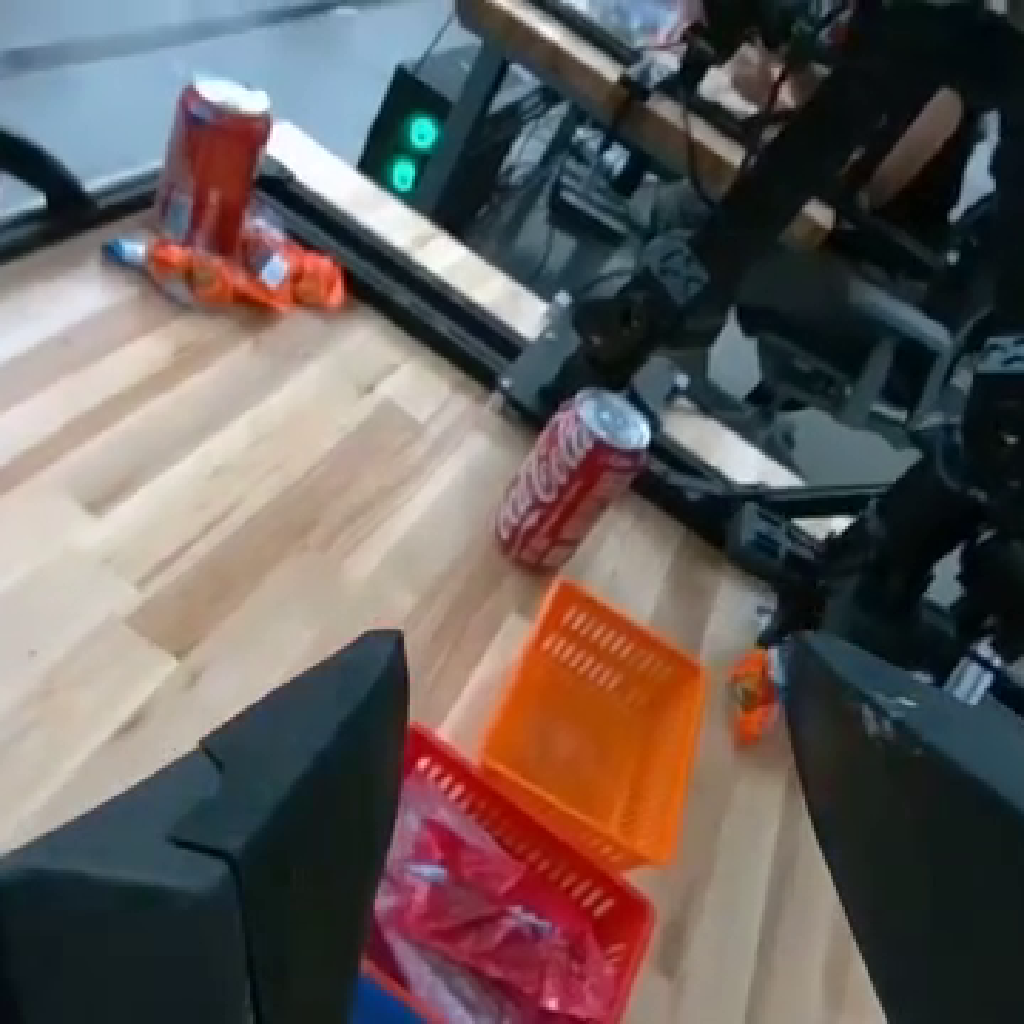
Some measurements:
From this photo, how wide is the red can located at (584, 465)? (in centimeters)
6.2cm
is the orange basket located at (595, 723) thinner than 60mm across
No
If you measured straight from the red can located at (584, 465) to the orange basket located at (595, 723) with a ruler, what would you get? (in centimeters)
16.3cm
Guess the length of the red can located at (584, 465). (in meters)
0.132m
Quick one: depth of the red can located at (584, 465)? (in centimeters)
58.5cm
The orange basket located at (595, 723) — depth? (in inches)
22.9in
